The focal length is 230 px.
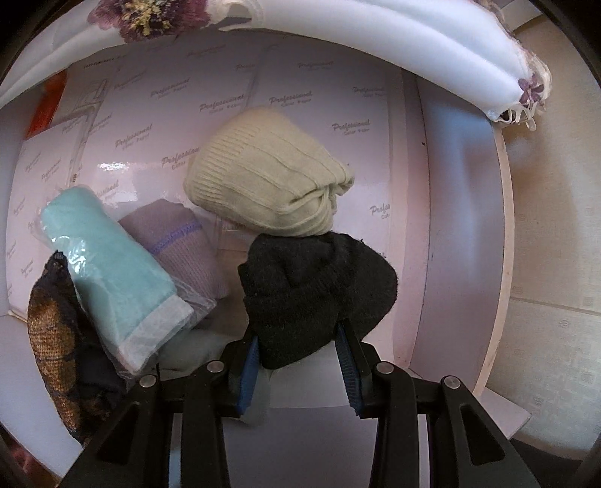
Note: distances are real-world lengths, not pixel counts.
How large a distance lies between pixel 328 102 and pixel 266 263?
0.147 metres

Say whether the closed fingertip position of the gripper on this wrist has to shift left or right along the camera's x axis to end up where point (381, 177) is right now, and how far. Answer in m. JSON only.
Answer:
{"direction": "right", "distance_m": 0.065}

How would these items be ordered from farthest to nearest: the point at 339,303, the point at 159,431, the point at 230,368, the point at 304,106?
the point at 304,106 > the point at 339,303 > the point at 230,368 > the point at 159,431

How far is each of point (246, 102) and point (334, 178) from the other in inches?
4.53

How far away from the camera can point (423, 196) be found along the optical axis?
0.565 ft

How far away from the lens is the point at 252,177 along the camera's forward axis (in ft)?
0.311

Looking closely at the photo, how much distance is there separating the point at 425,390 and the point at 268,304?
0.070 meters

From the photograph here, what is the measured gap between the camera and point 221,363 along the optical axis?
7.3 cm

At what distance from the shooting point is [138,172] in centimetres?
14.0

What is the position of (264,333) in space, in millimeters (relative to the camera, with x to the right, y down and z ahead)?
(-14, 32, 95)

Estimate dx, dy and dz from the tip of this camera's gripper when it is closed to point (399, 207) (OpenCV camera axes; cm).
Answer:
(8.0, -7.8, 3.9)

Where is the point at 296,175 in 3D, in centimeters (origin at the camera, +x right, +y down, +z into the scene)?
(0.0, -3.6, 9.5)

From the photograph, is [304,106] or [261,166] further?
[304,106]

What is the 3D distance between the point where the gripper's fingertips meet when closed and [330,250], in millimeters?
50

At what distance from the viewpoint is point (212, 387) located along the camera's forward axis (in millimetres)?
61

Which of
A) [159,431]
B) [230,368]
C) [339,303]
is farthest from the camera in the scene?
[339,303]

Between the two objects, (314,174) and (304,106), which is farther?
(304,106)

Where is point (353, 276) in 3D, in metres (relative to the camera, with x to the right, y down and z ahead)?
(0.025, 0.008, 0.101)

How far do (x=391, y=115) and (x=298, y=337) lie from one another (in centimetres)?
19.4

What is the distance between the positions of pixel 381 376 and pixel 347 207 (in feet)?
0.402

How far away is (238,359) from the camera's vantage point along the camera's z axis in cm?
7.6

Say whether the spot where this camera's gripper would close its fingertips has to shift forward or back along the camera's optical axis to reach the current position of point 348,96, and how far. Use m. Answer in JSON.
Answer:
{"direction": "forward", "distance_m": 0.030}

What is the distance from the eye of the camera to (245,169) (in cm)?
9.5

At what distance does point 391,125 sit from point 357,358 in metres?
0.185

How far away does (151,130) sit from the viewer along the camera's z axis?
13.9 cm

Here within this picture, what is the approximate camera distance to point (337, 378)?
0.154 meters
